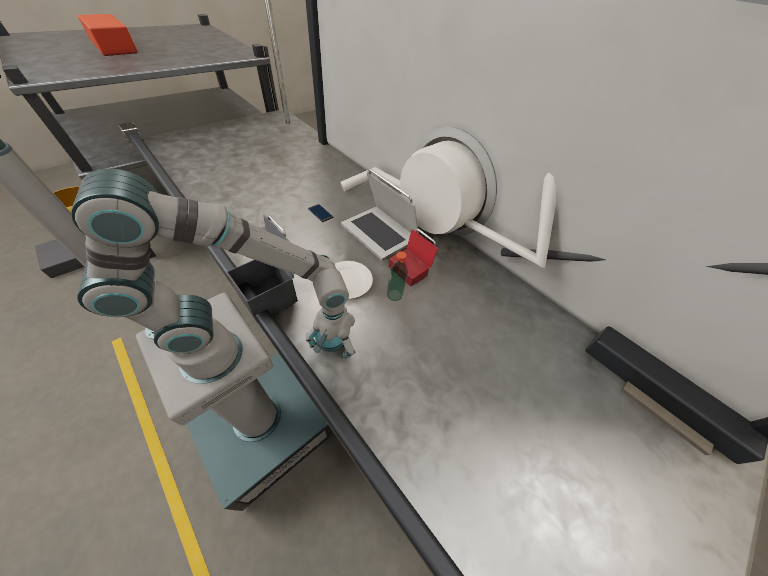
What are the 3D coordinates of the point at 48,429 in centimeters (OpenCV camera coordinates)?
(-172.7, 72.8, 149.2)

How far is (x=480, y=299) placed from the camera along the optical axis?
1.165 m

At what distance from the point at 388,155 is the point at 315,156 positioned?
54.9 cm

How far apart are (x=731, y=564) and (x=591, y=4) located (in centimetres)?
139.5

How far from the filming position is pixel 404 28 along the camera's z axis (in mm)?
1086

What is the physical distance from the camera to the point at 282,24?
341.9cm

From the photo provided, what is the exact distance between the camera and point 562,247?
1027mm

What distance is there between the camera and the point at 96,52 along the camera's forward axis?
1730 millimetres

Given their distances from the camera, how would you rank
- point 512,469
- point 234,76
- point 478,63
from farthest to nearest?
point 234,76
point 478,63
point 512,469

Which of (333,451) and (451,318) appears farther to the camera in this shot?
(333,451)

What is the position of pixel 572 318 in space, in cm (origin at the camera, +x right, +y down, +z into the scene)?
(74.2, 12.0, 114.1)

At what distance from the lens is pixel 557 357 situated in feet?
3.364

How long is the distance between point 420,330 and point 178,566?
56.48 inches

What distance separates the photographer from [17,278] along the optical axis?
2050 mm

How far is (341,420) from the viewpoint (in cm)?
79.1

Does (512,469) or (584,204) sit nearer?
(512,469)

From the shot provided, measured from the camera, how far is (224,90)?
2652mm

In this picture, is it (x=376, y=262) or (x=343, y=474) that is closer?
(x=376, y=262)

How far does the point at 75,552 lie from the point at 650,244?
2.439 m

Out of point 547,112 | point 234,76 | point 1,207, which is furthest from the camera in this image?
point 234,76

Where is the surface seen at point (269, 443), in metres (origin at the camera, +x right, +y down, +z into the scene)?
(-0.501, 0.681, 1.269)

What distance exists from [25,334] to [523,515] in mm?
2804

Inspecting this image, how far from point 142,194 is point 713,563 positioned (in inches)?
57.65
